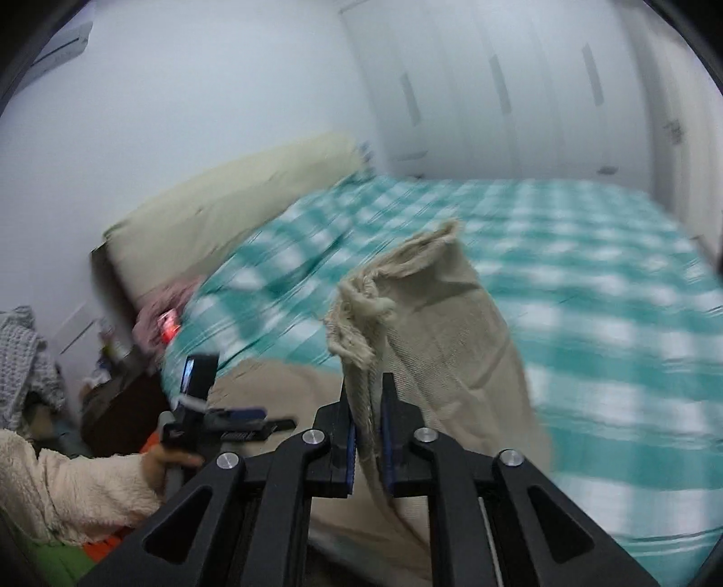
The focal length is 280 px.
The point at (143, 386) sits 72.5 cm from the camera.
The point at (276, 97) sits 127.3 cm from the camera.
The point at (345, 267) sits 91.6 cm from the camera.
The point at (445, 111) sits 176.9 cm from the camera.
The point at (215, 128) sits 101.6 cm from the camera.
The point at (307, 339) sits 64.7 cm from the camera.
Along the camera's viewing axis, the point at (392, 120) is 204.8 cm out.
